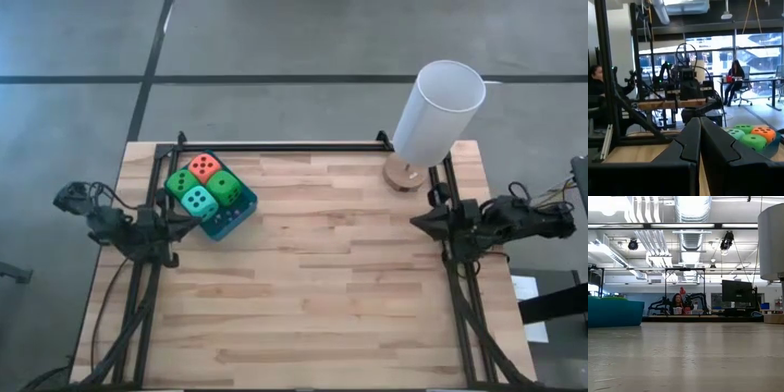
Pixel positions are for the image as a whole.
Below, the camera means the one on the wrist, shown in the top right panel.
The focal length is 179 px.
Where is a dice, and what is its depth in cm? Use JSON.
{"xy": [752, 142], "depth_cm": 58.1}
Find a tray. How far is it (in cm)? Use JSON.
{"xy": [777, 144], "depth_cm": 65.8}
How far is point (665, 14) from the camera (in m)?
4.319
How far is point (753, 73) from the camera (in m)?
4.813
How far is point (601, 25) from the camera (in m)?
0.728
